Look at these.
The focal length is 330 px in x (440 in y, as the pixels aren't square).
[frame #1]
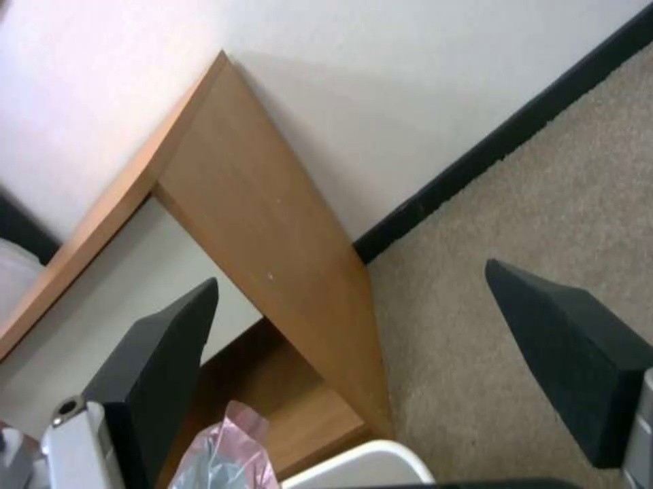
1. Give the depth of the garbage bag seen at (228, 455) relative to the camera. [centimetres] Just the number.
25.1
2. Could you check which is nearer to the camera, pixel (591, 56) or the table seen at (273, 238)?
table seen at (273, 238)
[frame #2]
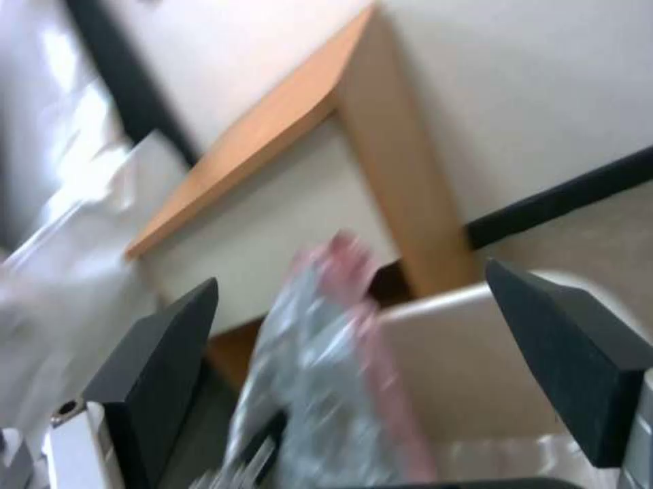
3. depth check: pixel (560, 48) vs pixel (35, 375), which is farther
pixel (560, 48)
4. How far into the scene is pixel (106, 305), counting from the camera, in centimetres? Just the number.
50.7
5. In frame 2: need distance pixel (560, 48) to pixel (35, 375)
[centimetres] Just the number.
80.3
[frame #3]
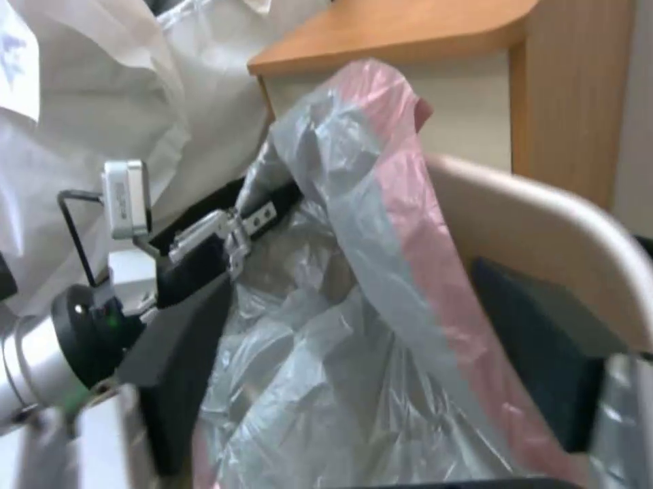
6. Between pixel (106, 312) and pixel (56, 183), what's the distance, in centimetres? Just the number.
25.6
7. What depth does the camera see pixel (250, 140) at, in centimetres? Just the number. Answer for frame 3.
58.1
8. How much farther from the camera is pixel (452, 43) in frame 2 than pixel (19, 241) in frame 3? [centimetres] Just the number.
18.1
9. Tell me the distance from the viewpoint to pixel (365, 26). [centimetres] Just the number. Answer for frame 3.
36.5
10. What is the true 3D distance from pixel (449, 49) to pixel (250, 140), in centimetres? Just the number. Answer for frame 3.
40.0
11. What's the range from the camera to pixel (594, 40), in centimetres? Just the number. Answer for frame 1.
56.9
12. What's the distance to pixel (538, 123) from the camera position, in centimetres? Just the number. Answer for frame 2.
58.1
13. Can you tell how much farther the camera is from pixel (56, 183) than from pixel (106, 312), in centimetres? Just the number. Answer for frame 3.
16.8
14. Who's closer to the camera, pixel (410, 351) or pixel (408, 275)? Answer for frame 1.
pixel (410, 351)
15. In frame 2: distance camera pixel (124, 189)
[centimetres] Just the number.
57.7
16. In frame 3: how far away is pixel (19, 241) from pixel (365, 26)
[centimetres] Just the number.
43.0
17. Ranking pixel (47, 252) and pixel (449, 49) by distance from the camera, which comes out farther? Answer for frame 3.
pixel (47, 252)
